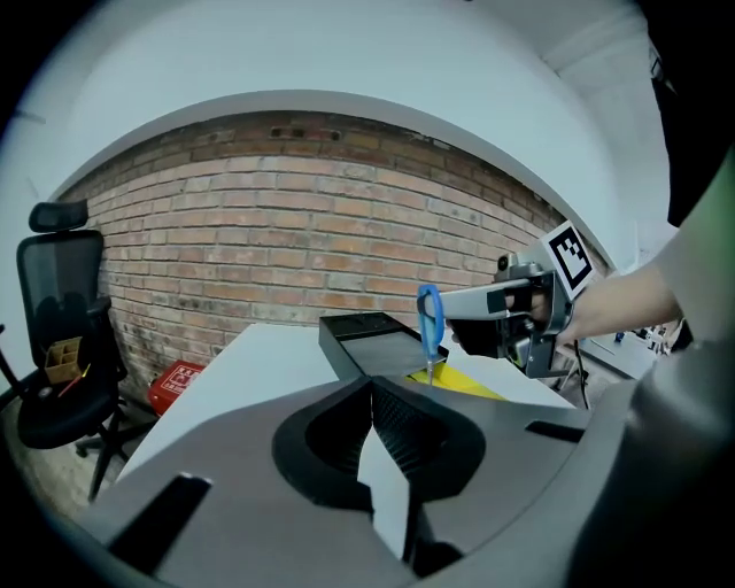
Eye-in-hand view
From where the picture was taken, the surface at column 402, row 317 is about 60.5 cm away.
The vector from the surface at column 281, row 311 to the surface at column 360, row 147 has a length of 58.5 cm.
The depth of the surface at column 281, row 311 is 52.5 cm.
